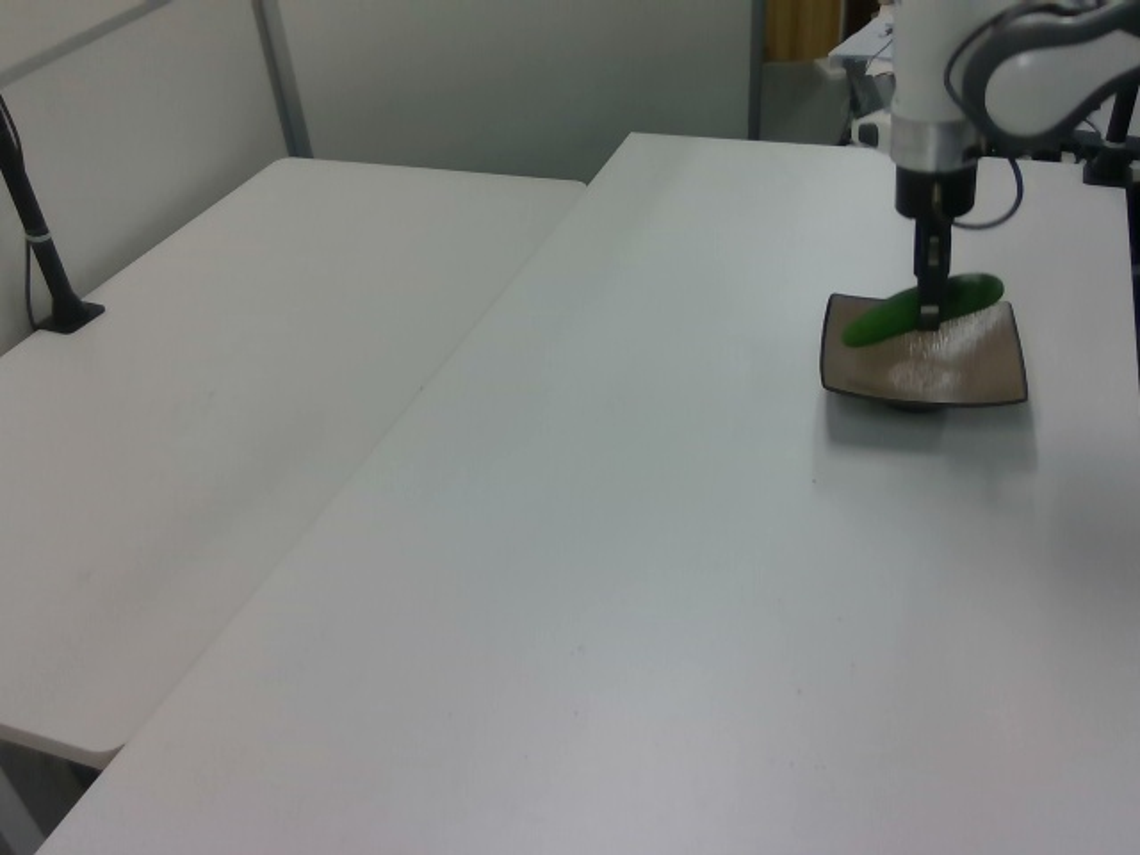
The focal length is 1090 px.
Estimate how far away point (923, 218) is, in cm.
105.5
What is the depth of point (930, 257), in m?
1.055
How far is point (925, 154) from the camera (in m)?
1.012
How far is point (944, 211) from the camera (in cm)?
104.6
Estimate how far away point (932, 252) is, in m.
1.058
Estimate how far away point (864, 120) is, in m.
1.075
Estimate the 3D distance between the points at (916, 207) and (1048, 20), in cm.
21.7
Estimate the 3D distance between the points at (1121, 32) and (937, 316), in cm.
35.2
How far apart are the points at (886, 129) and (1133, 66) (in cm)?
24.5
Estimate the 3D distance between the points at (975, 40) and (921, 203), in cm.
15.8
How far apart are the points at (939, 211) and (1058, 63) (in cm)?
21.5
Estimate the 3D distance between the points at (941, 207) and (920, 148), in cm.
6.6
